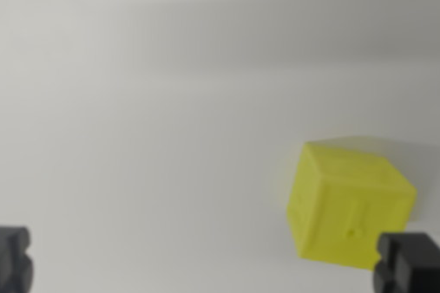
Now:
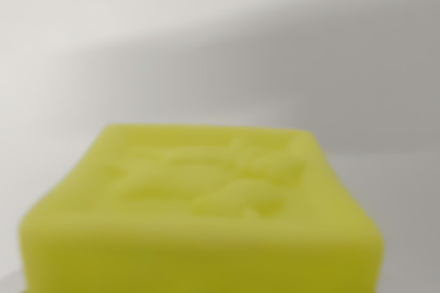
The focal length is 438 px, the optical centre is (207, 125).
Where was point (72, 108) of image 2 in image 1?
[247, 159]
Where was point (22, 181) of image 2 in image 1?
[201, 201]
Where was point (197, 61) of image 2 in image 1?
[337, 140]
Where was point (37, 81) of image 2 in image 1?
[229, 139]
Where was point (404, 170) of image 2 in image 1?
out of view
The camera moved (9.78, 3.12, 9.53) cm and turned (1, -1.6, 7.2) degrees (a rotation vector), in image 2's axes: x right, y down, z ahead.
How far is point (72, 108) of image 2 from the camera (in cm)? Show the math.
Match in image 1: (247, 159)
Lens distortion: small
With the camera's turn undone = (247, 159) rotated by (-1, 1.6, -7.2) degrees = (264, 161)
Disparity in x = 264 - 72 = 192 px
Pixels from centre = 264 - 207 = 57 px
Depth = (focal length · move right - pixels from centre · move ahead) / disparity = (438 · 9.78 - 57 · 9.53) / 192 = (4283.64 - 543.21) / 192 = 3740.43 / 192 = 19.5 cm
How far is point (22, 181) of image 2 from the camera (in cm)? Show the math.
Match in image 1: (201, 201)
Lens distortion: small
With the camera's turn undone = (201, 201) rotated by (-1, 1.6, -7.2) degrees = (223, 208)
Disparity in x = 223 - 22 = 201 px
Pixels from centre = 223 - 207 = 16 px
Depth = (focal length · move right - pixels from centre · move ahead) / disparity = (438 · 9.78 - 16 · 9.53) / 201 = (4283.64 - 152.48) / 201 = 4131.16 / 201 = 20.6 cm
